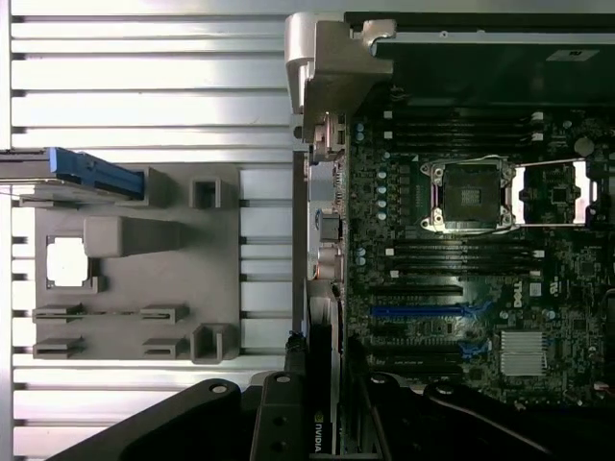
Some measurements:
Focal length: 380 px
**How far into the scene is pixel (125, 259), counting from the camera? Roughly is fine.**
Roughly 40 centimeters from the viewpoint.

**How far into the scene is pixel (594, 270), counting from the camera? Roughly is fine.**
Roughly 38 centimeters from the viewpoint.

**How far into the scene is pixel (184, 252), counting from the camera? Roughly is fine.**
Roughly 40 centimeters from the viewpoint.

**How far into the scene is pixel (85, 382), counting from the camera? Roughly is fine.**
Roughly 41 centimeters from the viewpoint.

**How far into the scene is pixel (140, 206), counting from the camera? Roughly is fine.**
Roughly 36 centimeters from the viewpoint.

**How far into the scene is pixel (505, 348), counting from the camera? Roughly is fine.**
Roughly 38 centimeters from the viewpoint.

